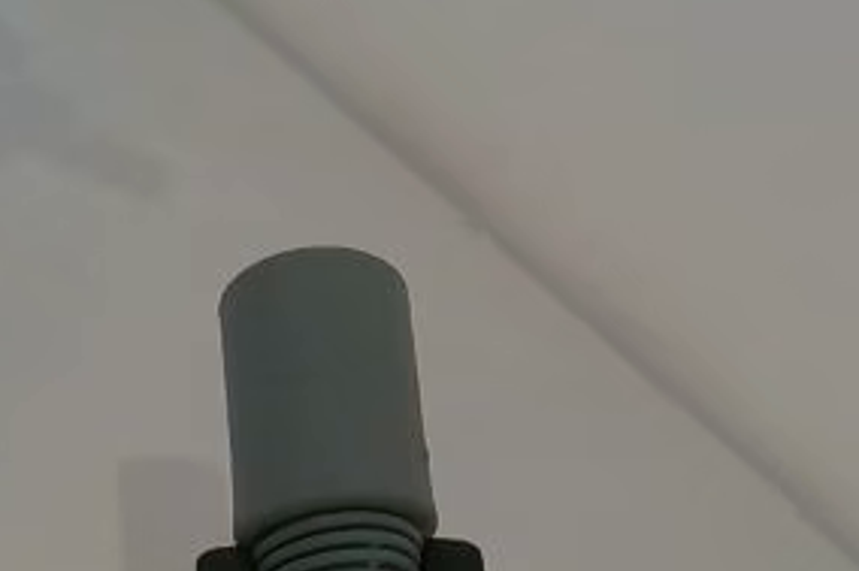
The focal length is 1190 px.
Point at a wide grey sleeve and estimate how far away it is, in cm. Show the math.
Pixel: (325, 385)
Endpoints: (225, 400), (418, 387)
Apparent size = √((418 − 225)² + (400 − 387)²) = 193 px
Actual size ≈ 2.9 cm
Depth = focal length × actual size / apparent size = 1190 × 2.9 / 193 = 17.9 cm
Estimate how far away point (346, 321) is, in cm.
17.6
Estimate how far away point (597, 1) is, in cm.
44.1
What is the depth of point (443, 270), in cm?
46.0
